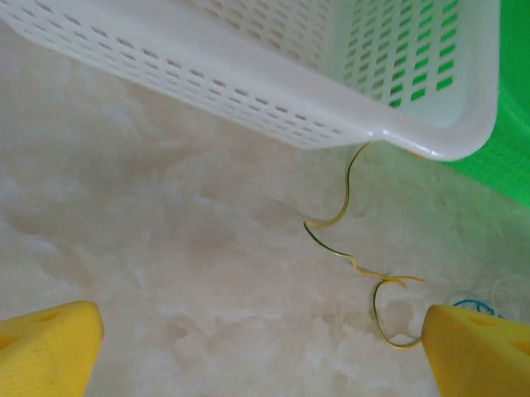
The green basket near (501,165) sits 9.0 inches from the gripper's fingertips.
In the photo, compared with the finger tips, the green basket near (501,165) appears higher.
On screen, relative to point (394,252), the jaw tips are lower.
